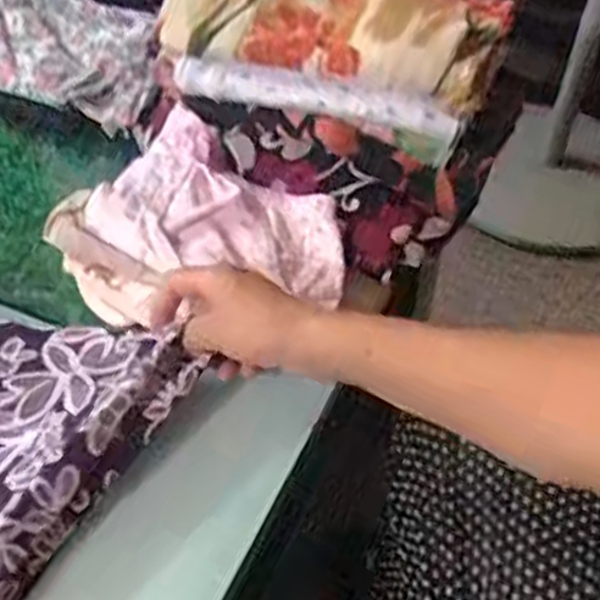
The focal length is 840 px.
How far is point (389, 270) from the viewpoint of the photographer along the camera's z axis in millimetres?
657

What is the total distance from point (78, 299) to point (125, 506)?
0.535 feet

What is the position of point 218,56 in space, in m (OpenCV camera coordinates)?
(-0.064, -0.191, 0.667)

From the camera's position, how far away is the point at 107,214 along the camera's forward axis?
0.642m

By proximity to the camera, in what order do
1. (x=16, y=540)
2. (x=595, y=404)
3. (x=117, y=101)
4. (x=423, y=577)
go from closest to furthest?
(x=595, y=404), (x=16, y=540), (x=423, y=577), (x=117, y=101)

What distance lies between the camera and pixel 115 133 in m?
0.777

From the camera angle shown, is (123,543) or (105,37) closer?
(123,543)

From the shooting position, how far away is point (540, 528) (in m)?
0.543

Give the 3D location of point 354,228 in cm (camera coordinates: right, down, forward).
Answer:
(4.3, -5.6, 66.4)

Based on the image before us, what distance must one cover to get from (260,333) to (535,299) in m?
0.895

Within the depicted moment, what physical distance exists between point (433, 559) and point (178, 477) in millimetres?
200

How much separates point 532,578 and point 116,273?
1.179ft

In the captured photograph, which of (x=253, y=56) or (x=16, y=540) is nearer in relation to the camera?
(x=16, y=540)

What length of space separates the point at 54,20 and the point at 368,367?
1.899 ft

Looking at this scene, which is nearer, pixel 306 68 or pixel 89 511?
pixel 89 511

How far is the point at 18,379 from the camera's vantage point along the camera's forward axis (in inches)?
22.27

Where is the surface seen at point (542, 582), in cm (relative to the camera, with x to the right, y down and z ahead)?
(15.1, 17.7, 52.4)

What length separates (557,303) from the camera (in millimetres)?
1330

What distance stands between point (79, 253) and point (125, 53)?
27.9 cm

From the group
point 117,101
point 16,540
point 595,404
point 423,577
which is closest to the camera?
point 595,404

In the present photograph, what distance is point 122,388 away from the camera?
1.666ft

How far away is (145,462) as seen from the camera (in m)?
0.633

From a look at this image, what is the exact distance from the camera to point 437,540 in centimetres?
57.5
